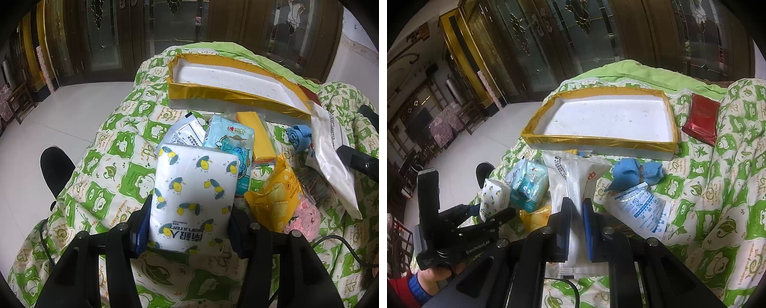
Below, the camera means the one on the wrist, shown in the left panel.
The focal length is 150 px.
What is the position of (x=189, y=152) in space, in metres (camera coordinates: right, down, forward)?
(0.000, -0.004, 0.091)

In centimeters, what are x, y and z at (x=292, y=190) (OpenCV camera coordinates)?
(10.7, 3.2, 12.1)

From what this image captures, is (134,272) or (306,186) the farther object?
(306,186)

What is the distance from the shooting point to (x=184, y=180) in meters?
0.09

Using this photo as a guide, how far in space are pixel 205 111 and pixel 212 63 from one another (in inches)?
7.46

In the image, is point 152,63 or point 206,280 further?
point 152,63

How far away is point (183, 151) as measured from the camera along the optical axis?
0.299 feet

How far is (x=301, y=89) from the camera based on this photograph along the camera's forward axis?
0.776 ft

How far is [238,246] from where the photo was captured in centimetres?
6.9

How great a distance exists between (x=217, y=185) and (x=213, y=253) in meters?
0.05

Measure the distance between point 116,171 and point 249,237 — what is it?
146mm

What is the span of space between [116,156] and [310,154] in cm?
26.9

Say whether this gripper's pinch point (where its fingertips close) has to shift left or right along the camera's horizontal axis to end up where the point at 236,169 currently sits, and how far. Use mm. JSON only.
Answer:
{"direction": "right", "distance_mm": 31}

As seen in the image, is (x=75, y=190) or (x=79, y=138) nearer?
(x=75, y=190)

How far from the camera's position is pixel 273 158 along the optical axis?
5.98 inches

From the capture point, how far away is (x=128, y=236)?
0.224ft

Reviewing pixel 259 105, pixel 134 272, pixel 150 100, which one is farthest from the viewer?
pixel 150 100

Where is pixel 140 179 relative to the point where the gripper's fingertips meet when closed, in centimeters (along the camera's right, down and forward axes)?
(-5.1, -1.4, 1.3)

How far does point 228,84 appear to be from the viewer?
10.85 inches

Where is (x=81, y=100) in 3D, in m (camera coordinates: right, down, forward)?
(-1.077, -0.594, 1.069)

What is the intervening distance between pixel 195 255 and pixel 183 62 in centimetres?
37.0

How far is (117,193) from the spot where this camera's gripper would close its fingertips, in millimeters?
73

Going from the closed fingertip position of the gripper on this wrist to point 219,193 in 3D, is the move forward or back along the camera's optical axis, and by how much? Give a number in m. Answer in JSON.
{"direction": "back", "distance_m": 0.042}

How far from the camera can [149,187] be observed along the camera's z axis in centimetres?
14.0

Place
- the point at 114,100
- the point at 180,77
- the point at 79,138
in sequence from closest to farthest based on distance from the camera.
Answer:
the point at 180,77, the point at 79,138, the point at 114,100

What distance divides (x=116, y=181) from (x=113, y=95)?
1.25 metres

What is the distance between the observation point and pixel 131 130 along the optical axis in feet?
0.58
